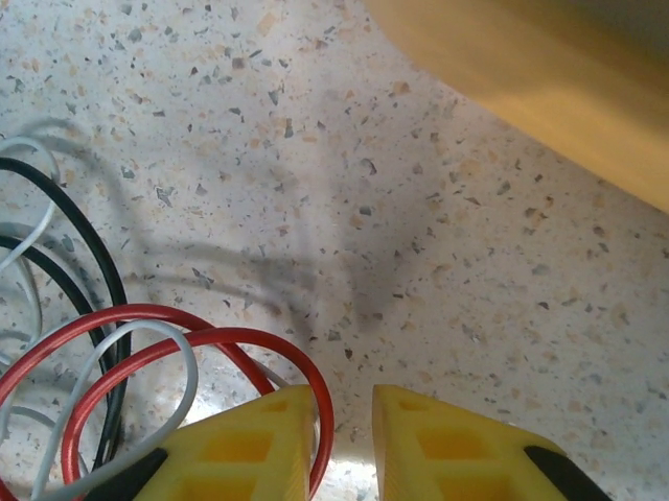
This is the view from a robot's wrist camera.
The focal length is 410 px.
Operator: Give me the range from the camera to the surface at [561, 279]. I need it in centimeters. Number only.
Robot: 9.2
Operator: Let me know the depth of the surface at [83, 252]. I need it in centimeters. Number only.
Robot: 11.1
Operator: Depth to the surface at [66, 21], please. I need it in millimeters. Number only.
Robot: 107
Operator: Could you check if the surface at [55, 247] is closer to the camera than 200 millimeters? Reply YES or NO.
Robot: YES
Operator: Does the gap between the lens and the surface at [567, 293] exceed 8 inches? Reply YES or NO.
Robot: NO
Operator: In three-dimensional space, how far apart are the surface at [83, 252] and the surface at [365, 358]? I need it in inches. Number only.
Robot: 3.2
